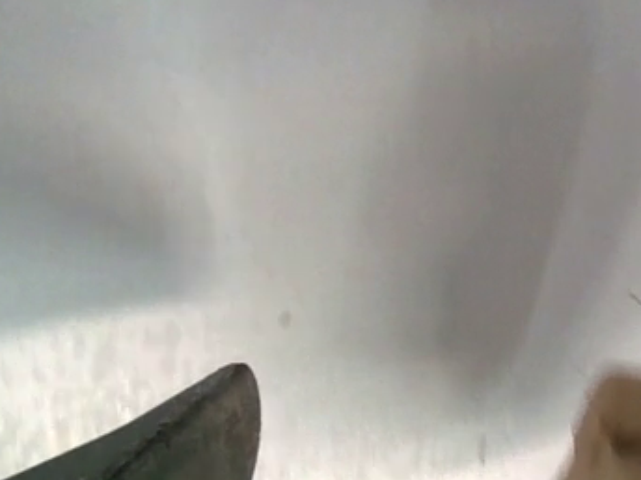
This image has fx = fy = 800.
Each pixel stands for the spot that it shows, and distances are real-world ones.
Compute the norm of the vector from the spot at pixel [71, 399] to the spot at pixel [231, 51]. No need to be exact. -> 7cm
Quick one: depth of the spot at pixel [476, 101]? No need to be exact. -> 18cm
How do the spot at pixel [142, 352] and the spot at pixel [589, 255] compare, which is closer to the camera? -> The spot at pixel [142, 352]
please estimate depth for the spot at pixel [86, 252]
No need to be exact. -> 16cm
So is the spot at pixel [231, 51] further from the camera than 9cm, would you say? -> Yes
